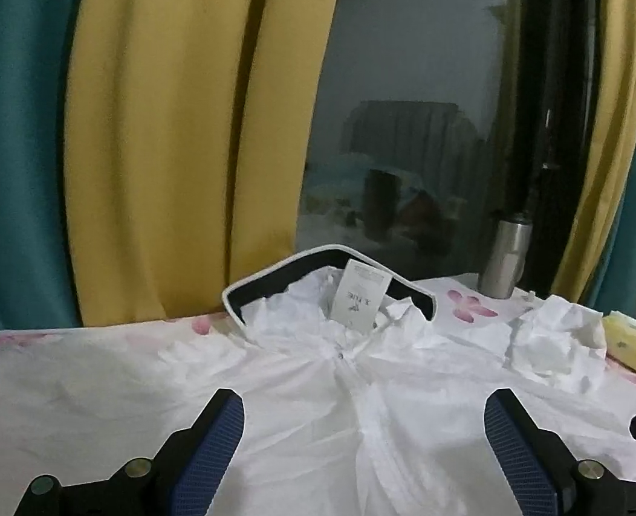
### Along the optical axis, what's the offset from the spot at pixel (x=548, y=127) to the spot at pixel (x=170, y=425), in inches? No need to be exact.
-22

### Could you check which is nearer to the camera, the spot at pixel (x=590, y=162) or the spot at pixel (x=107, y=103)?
spot at pixel (x=107, y=103)

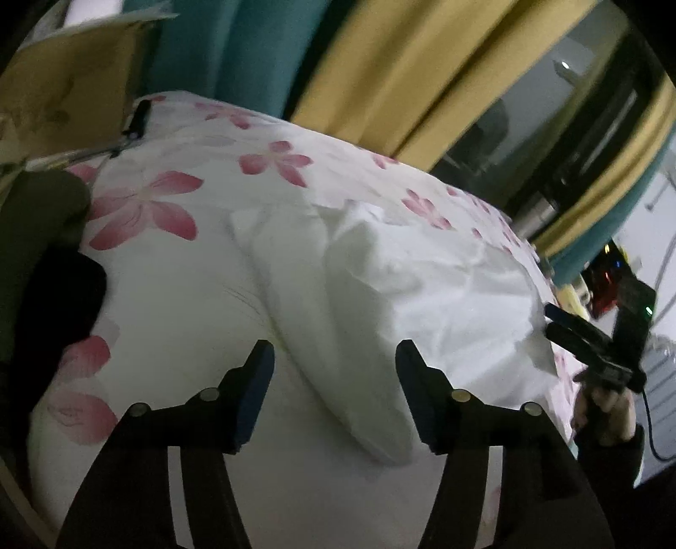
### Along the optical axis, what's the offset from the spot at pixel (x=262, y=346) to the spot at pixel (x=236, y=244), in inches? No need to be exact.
3

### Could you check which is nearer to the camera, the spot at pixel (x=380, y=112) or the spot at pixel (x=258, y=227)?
spot at pixel (x=258, y=227)

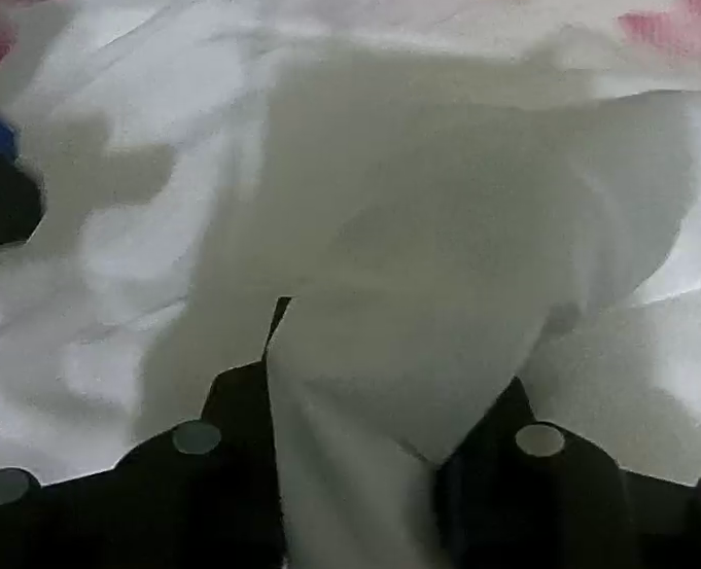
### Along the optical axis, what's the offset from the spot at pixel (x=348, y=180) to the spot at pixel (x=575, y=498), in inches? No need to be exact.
-6

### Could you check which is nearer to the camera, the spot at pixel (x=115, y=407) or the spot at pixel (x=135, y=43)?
spot at pixel (x=115, y=407)

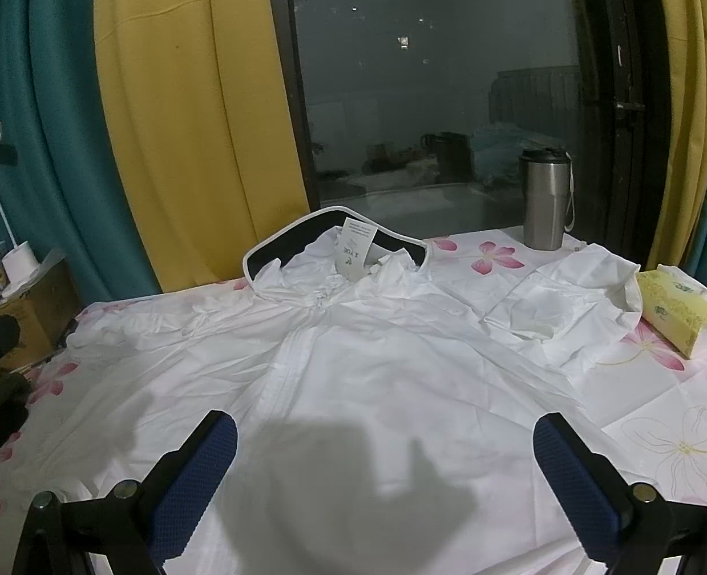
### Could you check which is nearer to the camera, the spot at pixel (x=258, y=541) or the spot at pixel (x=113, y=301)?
spot at pixel (x=258, y=541)

